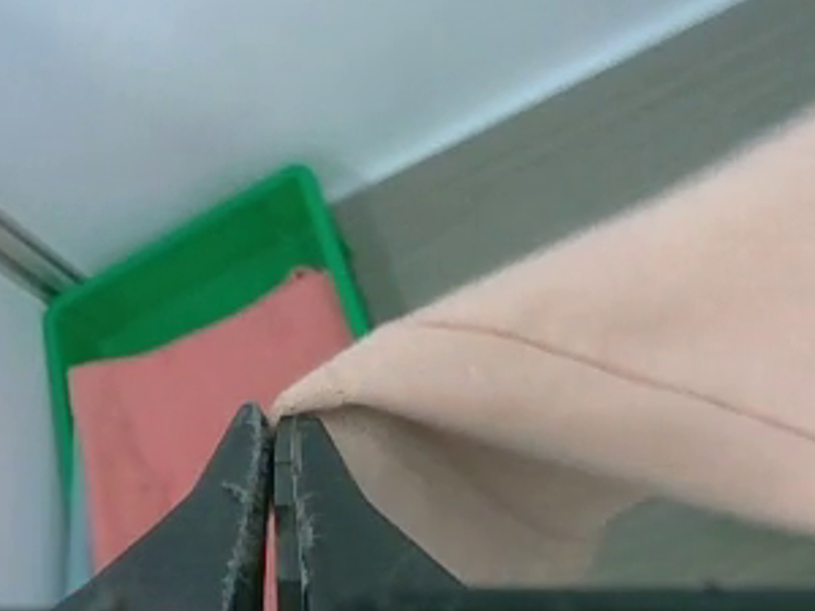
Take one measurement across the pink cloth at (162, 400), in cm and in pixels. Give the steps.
Physical size ≈ 21.0 cm
Edges: (84, 474), (300, 271)
Size in the image = sqrt((300 - 84)^2 + (474 - 271)^2) = 296 px
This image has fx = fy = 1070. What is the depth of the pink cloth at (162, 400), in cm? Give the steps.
Distance = focal length * physical size / size in the image = 1070 * 21.0 / 296 = 75.9 cm
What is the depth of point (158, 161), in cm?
78.6
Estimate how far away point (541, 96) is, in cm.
78.8
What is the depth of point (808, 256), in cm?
23.7
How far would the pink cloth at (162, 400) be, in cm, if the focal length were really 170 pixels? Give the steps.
Distance = focal length * physical size / size in the image = 170 * 21.0 / 296 = 12.1 cm
